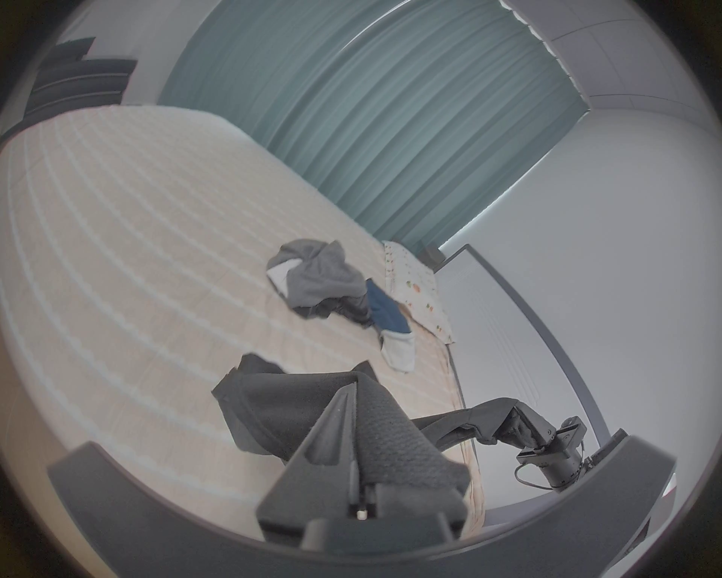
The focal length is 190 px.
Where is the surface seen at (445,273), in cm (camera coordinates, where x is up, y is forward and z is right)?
(11.1, 131.1, 60.4)

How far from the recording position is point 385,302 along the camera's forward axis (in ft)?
1.95

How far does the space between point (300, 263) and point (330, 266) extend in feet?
0.27

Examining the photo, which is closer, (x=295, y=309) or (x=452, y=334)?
(x=295, y=309)

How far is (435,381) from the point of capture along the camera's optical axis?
0.68m

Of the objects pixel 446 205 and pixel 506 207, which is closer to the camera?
pixel 506 207

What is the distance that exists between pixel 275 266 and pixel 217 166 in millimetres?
533

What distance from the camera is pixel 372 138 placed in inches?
48.38

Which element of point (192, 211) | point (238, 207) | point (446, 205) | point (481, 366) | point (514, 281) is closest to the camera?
point (192, 211)

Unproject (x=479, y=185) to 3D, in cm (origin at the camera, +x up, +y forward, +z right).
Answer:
(85.8, 134.7, 99.0)

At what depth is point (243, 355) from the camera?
0.29m

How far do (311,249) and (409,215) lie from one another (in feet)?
4.22

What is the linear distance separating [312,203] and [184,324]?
889 mm

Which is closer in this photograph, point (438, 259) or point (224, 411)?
point (224, 411)

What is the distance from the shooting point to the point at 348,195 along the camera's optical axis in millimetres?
1489

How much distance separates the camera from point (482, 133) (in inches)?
43.33

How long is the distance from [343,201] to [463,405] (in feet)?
5.13

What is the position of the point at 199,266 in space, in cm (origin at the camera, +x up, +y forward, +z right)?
(4.5, 32.4, -32.3)

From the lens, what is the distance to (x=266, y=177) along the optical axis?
0.79m

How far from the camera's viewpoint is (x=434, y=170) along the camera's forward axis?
1.33 m

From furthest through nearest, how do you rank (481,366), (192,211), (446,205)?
(446,205), (481,366), (192,211)

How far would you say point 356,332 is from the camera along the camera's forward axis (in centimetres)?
55.5

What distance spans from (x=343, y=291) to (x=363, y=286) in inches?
2.60
